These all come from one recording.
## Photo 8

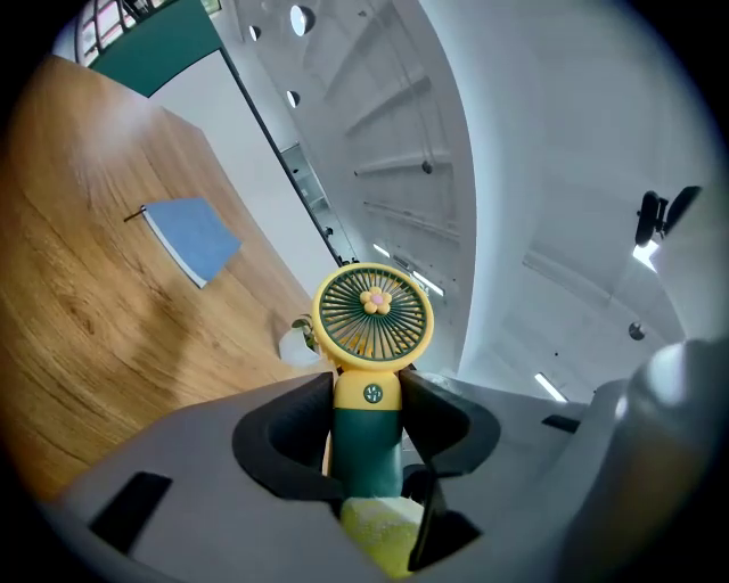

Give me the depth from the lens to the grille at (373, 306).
approx. 10.1 cm

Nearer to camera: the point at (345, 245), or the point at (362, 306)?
the point at (362, 306)

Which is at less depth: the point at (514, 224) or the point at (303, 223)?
the point at (303, 223)

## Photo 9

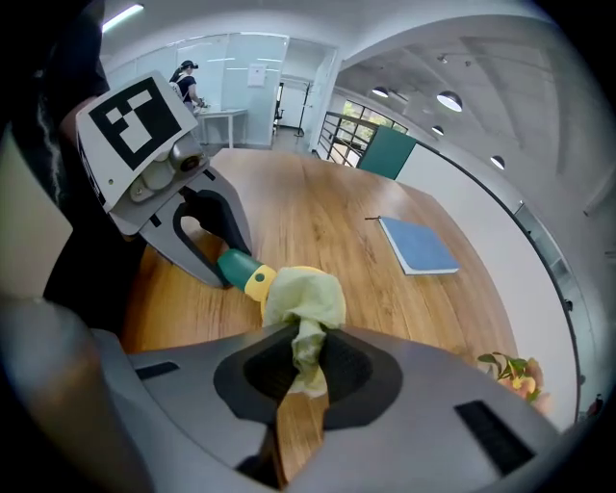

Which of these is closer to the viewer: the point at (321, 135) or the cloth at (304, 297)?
the cloth at (304, 297)

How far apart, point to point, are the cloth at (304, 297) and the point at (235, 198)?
approx. 13.5 cm

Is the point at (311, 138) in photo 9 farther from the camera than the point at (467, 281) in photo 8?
yep

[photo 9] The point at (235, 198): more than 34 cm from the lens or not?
nope

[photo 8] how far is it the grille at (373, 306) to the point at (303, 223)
approx. 77.0 cm

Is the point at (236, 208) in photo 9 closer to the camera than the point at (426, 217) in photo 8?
yep

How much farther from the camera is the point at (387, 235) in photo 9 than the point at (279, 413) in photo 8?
23.5 cm

